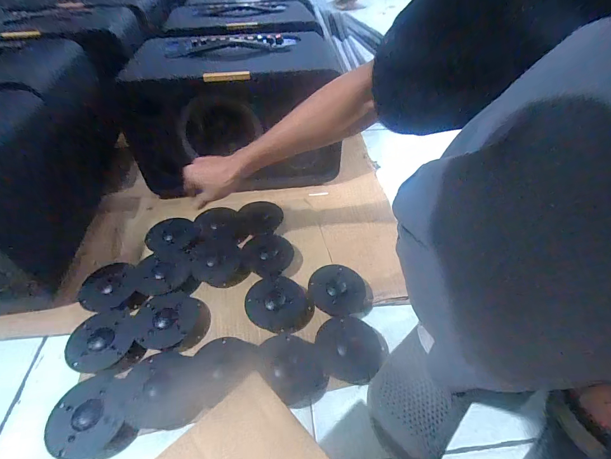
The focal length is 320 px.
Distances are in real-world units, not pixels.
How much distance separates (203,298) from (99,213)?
1.116 feet

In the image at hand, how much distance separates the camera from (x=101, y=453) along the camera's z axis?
37.7 cm

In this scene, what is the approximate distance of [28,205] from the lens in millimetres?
596

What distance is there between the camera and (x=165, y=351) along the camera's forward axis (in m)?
0.453

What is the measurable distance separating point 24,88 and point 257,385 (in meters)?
0.617

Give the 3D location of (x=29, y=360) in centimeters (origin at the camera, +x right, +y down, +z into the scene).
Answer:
(-40.8, 19.4, 46.7)

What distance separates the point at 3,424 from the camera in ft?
1.354

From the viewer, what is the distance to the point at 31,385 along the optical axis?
0.444 metres

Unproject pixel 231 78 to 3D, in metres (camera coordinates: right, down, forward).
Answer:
(-0.130, -0.265, 0.554)

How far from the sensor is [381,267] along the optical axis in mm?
577

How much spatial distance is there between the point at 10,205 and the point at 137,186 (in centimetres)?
21.3

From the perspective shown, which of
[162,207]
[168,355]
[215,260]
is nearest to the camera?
[168,355]

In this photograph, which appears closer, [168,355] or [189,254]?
[168,355]

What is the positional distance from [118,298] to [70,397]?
143 mm

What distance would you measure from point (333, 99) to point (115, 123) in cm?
46.5

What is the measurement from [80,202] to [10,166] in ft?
0.396

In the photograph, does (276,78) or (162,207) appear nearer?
(276,78)

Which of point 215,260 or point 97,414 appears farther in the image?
point 215,260

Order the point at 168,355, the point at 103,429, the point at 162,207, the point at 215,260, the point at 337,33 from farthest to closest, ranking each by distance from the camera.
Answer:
the point at 337,33
the point at 162,207
the point at 215,260
the point at 168,355
the point at 103,429

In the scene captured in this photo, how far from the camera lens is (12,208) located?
0.582 meters

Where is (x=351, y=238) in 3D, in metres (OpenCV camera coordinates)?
(0.090, 0.017, 0.625)

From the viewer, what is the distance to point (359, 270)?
0.574m

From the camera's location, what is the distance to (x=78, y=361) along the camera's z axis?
43.2cm
